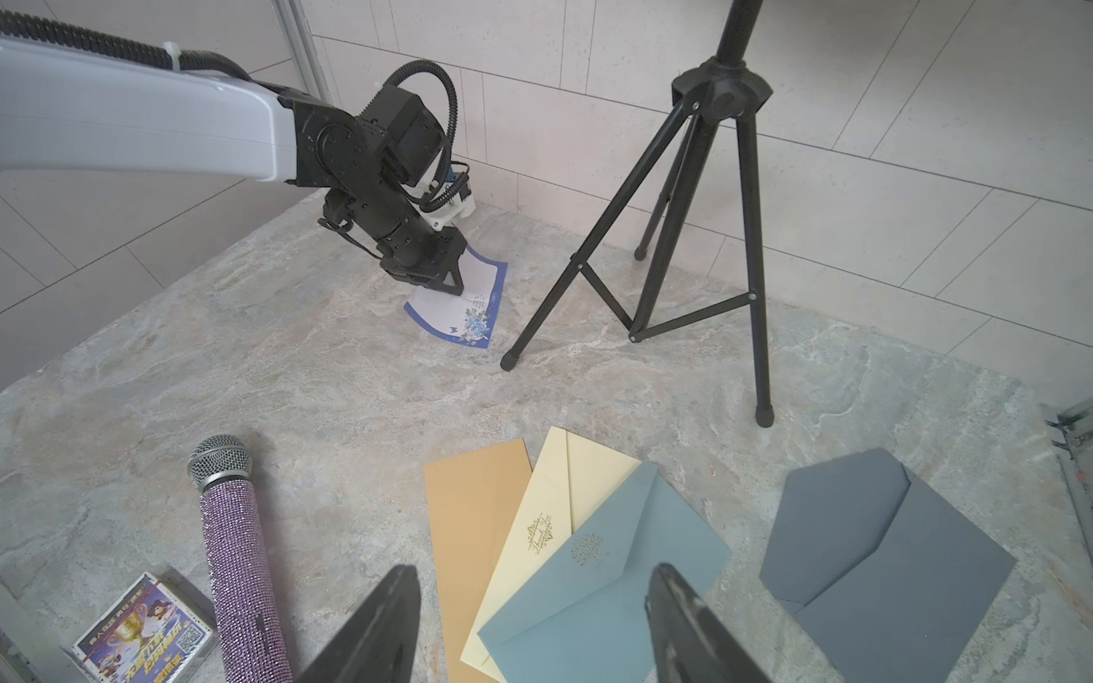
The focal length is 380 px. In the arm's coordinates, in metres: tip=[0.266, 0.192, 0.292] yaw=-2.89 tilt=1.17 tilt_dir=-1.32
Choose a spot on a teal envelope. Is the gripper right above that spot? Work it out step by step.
Teal envelope: at (609, 567)
Going straight down, the gripper lands at: (530, 674)
Offset right in the picture ≈ 0.072 m
Offset up in the picture ≈ 0.072 m
Picture right, in the arm's axes = (cos(yaw), sin(yaw)) = (cos(-2.89), sin(-2.89)) = (-0.969, -0.249)
Picture up, in the arm's axes = (-sin(yaw), cos(yaw)) = (0.249, -0.969)
Move = offset right · picture right + offset up · picture up = 0.072 · (-0.969, -0.249) + 0.072 · (0.249, -0.969) = (-0.052, -0.088) m
New position = tip + move = (0.266, 0.192) + (-0.052, -0.088) = (0.214, 0.104) m
Distance to move = √((-0.052)² + (-0.088)²) = 0.102 m
Lined up (within 0.02 m)? 0.102 ≥ 0.02, so no
